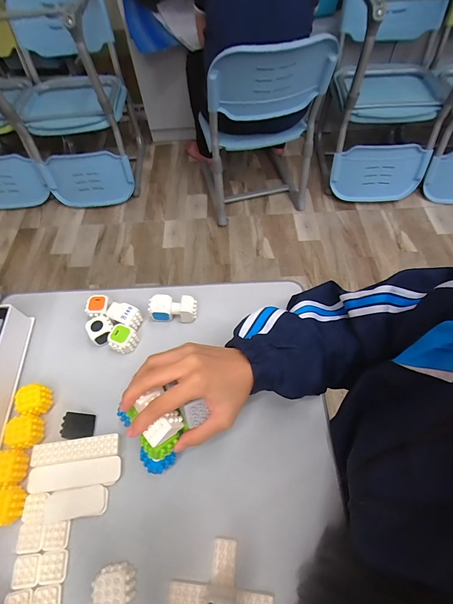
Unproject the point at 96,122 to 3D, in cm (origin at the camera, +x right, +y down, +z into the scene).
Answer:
(-50.9, -70.4, 122.8)

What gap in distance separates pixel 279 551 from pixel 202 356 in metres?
0.223

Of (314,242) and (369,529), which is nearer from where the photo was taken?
(369,529)

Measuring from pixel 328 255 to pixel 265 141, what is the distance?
51.7cm

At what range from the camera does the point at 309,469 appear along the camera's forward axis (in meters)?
0.373

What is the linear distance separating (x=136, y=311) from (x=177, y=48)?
51.63 inches

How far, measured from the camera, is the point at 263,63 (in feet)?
2.847

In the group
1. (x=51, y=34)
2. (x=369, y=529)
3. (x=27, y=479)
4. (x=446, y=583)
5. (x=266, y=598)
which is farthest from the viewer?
(x=51, y=34)

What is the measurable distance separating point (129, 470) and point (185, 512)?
82mm

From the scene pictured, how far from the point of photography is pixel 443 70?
4.031 ft

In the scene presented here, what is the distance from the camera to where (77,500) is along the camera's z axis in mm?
360

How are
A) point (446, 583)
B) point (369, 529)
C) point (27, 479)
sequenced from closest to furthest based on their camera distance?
point (446, 583)
point (369, 529)
point (27, 479)

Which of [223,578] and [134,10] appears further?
[134,10]

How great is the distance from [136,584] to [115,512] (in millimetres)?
71

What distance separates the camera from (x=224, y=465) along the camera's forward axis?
0.376m

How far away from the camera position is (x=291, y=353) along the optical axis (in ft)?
1.183

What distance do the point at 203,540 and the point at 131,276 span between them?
1101 mm

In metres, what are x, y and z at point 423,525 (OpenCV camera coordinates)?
(0.129, 0.146, 0.204)

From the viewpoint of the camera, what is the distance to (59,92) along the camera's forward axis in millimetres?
1350

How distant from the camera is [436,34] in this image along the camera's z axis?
1176mm

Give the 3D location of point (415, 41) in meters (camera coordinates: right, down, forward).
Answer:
(0.759, -1.045, 1.255)

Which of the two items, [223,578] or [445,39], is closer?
[223,578]

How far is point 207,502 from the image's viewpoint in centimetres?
35.8
